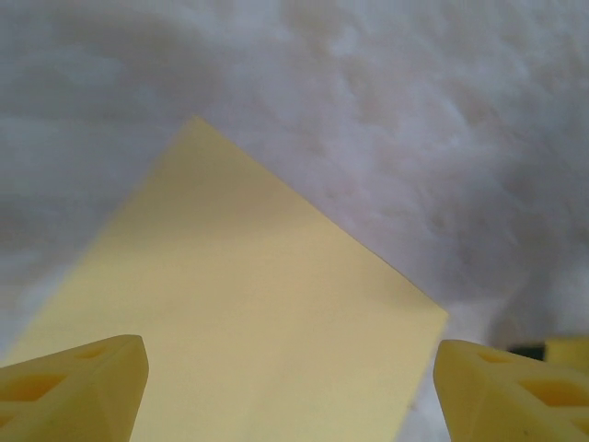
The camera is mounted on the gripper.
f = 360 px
Input: Which is more close to camera, pixel column 248, row 142 or pixel column 104, row 288? Return JSON.
Output: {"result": "pixel column 104, row 288"}
Input: Who's closer to the camera, pixel column 361, row 86 or pixel column 51, row 111? Return JSON.
Output: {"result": "pixel column 51, row 111"}
Input: Quick check: how far is pixel column 248, row 142 from pixel column 51, row 111 in mm? Return JSON.
Output: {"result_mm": 87}
Input: For this image, determine the depth of pixel column 340, row 213. I need it in mm. Return JSON.
Output: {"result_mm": 202}
Input: How far from the camera would you say pixel column 455, row 190 is in mm? Return JSON.
Output: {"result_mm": 237}
Input: What's the depth of pixel column 257, row 83 in this frame in mm? Return JSON.
Output: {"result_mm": 189}
